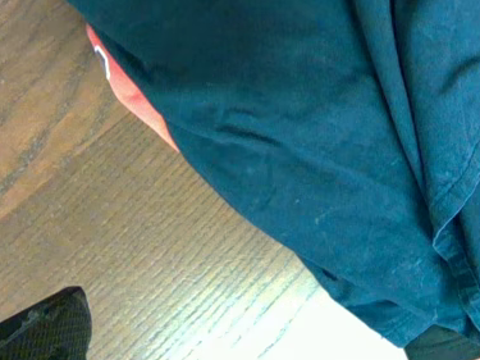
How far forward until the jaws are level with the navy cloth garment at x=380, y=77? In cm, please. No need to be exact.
approx. 14 cm
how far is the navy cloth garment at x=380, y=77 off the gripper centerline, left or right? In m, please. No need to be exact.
0.05 m to the right
